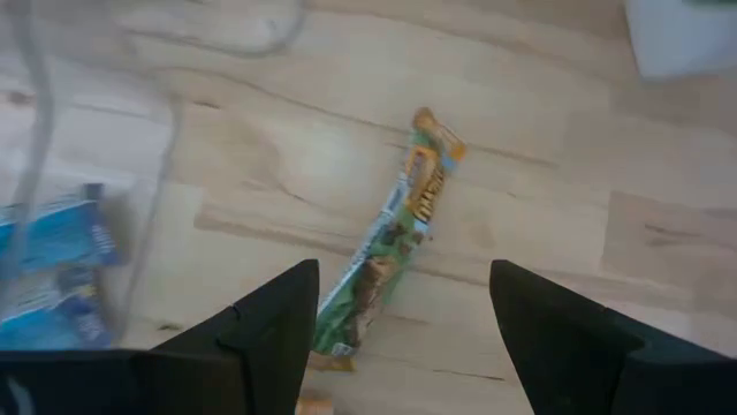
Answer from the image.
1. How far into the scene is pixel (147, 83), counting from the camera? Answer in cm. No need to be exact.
21 cm
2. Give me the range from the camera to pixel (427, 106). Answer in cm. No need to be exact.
22 cm
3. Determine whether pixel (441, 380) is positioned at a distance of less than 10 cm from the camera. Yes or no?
No
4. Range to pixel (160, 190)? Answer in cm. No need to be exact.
20 cm
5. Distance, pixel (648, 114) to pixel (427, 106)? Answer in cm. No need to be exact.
13 cm
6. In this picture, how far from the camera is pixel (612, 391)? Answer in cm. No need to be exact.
6 cm
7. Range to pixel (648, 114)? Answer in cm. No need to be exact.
22 cm
